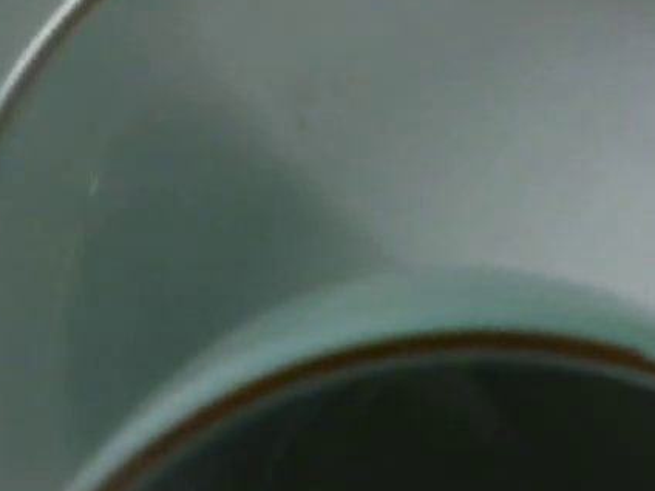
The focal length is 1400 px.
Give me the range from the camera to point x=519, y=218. 188 mm.
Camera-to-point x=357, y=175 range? 189 mm.
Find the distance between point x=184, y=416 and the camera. 187 mm.
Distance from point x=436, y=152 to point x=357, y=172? 11 mm.
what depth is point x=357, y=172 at 189 mm.
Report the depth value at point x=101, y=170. 195 mm.
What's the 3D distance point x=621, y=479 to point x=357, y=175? 53 mm.
